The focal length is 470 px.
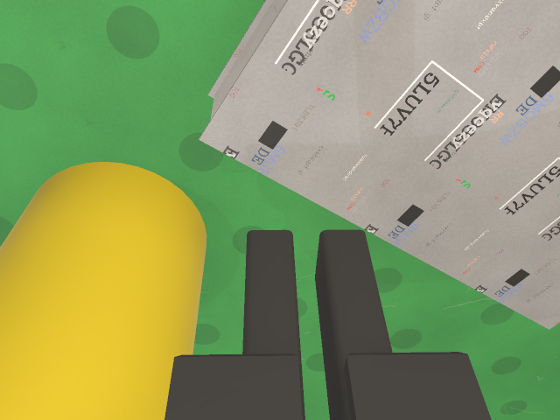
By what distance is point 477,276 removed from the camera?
0.184 m

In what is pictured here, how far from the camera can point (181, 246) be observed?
175 millimetres

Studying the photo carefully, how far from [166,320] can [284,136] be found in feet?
0.221

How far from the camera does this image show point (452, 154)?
0.493ft

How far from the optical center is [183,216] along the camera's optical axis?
186 mm

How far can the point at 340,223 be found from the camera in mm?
210

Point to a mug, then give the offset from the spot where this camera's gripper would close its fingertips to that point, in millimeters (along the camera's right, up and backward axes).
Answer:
(98, 295), offset (-57, -13, -19)

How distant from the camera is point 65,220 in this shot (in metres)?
0.156

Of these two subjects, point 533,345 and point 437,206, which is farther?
point 533,345

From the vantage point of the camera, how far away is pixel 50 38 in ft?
0.517

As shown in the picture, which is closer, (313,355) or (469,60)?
(469,60)

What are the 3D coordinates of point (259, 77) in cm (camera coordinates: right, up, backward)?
(-0.6, 3.7, -13.3)

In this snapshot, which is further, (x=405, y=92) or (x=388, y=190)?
(x=388, y=190)

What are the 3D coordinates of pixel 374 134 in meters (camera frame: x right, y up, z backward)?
(0.029, 0.023, -0.145)

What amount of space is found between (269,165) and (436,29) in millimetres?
61

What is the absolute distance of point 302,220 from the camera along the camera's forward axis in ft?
0.682

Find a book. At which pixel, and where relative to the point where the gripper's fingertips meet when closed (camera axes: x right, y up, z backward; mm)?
(413, 129), offset (35, 36, -29)

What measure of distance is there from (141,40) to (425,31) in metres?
0.092

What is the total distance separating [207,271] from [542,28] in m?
0.162
